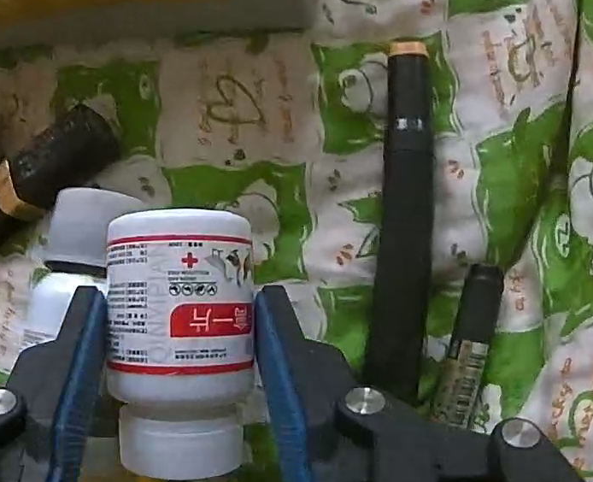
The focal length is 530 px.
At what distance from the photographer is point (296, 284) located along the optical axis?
0.148m

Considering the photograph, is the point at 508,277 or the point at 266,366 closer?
the point at 266,366

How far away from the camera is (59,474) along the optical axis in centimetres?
6.6

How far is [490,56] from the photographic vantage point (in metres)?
0.146

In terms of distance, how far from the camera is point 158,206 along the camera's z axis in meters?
0.157

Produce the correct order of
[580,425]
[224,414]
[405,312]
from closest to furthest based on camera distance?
[580,425] < [224,414] < [405,312]

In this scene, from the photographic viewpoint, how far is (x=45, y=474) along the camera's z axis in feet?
0.212

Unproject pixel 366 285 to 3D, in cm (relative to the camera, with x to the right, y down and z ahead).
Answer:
(2.0, 1.2, 14.4)

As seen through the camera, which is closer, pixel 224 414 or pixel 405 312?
pixel 224 414

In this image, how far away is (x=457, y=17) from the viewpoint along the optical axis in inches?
5.96

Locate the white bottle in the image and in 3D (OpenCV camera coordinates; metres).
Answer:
(178, 315), at (-0.023, 0.015, 0.103)

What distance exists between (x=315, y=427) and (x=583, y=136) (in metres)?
0.096

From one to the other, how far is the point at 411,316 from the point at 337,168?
2.00 inches

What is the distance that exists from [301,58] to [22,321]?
124 millimetres

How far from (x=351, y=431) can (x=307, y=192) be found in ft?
0.286

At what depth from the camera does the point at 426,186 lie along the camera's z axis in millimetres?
137

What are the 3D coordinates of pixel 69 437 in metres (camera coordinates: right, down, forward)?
(-0.034, 0.032, 0.074)

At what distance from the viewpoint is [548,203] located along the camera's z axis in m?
0.130
